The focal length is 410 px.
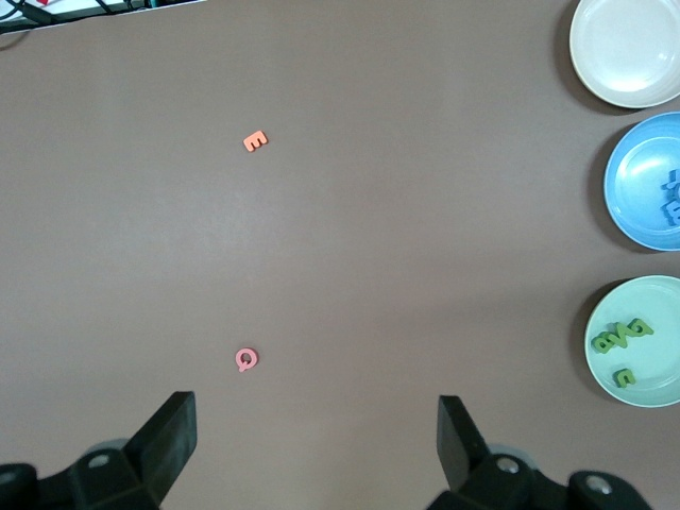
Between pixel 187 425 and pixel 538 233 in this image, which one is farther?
pixel 538 233

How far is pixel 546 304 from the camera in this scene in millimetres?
625

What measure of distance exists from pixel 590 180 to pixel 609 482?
24.59 inches

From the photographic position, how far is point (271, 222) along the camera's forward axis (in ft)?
2.06

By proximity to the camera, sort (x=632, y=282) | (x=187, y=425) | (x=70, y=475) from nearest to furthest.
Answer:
(x=70, y=475) < (x=187, y=425) < (x=632, y=282)

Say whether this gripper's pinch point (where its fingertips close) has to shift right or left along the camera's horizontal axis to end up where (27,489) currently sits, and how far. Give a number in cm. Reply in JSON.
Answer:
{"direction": "left", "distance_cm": 6.4}

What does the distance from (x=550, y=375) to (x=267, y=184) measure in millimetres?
526

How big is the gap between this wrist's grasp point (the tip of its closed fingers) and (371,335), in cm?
47.8

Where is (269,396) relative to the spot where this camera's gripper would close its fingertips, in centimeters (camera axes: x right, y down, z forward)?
(-10.6, 15.4, 48.3)

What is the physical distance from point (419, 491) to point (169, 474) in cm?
62.8

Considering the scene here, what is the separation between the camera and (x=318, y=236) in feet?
2.06

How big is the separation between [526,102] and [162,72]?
1.794 ft

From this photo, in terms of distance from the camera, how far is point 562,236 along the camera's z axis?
618 millimetres

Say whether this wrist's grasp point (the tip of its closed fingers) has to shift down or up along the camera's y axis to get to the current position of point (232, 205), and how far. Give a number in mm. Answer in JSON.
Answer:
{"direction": "up", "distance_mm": 145}

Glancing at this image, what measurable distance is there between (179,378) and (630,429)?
71.1 cm

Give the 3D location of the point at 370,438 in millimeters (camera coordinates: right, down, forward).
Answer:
(43, 282, 648)

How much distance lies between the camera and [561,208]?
2.017 ft

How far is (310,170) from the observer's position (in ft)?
2.04

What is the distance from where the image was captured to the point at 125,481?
0.316ft

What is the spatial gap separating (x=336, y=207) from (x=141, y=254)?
1.019 ft

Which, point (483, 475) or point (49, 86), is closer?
point (483, 475)

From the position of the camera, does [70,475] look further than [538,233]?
No

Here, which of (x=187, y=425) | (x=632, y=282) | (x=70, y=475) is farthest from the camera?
(x=632, y=282)

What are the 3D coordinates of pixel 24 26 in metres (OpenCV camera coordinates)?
(-0.477, -0.350, 0.616)

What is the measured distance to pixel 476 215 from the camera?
619mm

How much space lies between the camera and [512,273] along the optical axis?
623 mm

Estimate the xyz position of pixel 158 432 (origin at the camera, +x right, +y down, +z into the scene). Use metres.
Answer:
(-0.055, 0.051, 0.121)
